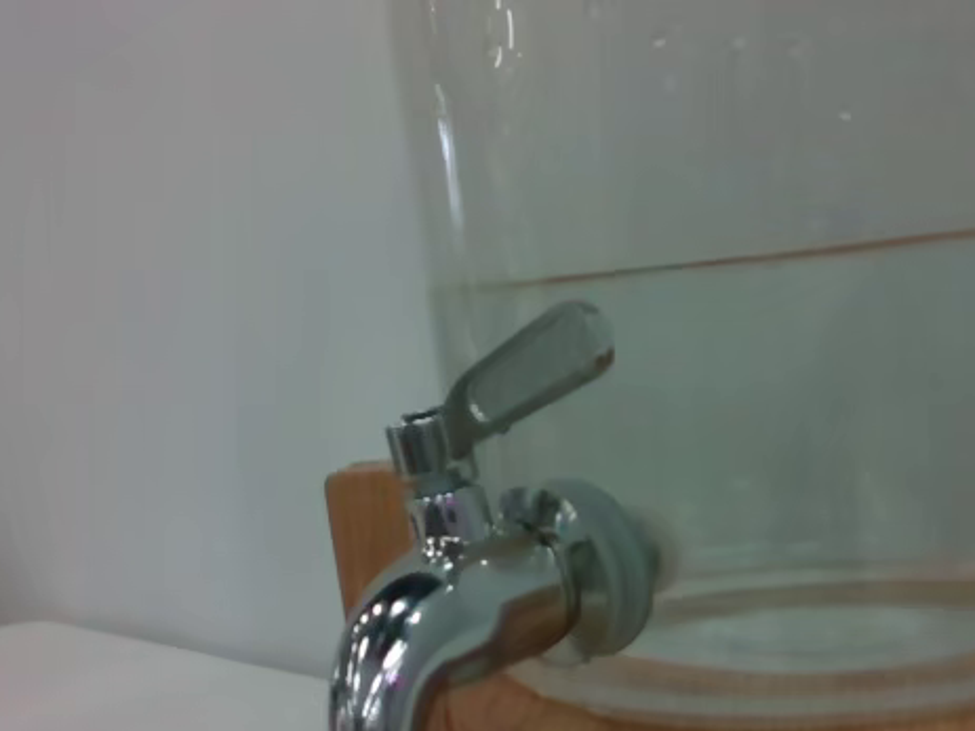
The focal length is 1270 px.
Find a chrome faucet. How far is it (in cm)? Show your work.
Pixel: (552, 578)
Endpoints: (404, 417), (527, 655)
Span in pixels = √((527 − 404)² + (655 − 417)²) = 268 px
Real span ≈ 4.4 cm
Distance = focal length × real span ÷ span in pixels = 1270 × 4.4 ÷ 268 = 20.9 cm
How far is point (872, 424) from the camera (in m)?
0.216
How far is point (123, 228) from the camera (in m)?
0.624
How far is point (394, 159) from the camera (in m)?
0.499
